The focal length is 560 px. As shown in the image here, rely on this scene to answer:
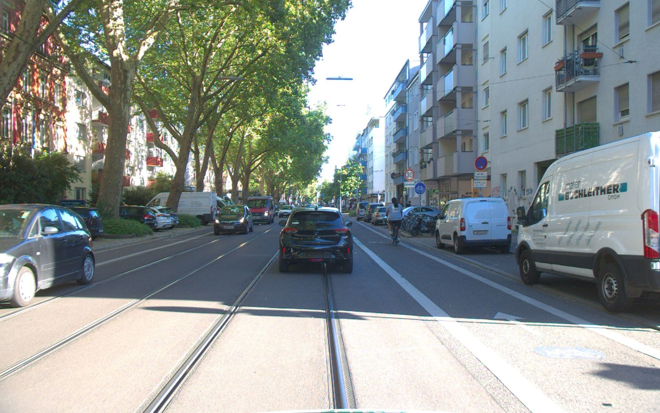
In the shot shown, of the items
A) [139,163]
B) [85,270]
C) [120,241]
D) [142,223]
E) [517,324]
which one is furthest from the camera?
[139,163]

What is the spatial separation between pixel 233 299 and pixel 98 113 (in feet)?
171

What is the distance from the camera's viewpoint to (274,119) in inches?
2337

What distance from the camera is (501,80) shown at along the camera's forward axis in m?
32.2

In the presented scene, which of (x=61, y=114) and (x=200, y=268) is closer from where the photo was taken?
(x=200, y=268)

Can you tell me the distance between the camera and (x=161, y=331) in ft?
22.3

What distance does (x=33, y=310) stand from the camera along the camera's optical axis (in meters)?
8.28

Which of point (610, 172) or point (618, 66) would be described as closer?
point (610, 172)

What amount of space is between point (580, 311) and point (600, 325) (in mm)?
1083

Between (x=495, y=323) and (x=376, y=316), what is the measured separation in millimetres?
1598

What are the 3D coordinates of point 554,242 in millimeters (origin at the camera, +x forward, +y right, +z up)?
(10407, 4101, -710)

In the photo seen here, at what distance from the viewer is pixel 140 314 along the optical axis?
778 cm

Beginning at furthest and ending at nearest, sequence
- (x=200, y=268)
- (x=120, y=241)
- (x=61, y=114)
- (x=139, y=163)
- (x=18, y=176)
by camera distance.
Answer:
1. (x=139, y=163)
2. (x=61, y=114)
3. (x=18, y=176)
4. (x=120, y=241)
5. (x=200, y=268)

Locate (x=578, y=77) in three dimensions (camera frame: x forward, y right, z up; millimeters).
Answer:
(21524, 9408, 4631)

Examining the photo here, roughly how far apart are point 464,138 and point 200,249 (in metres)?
26.9

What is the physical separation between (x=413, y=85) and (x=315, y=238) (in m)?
51.7

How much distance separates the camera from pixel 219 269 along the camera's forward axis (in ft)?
42.4

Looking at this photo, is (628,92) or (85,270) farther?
(628,92)

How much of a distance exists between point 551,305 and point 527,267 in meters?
3.09

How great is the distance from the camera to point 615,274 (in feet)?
27.7

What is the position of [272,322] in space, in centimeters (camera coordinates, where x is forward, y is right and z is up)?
(727, -82, -149)

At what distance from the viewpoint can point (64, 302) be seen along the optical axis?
8.74 metres

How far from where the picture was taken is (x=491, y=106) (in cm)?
3392
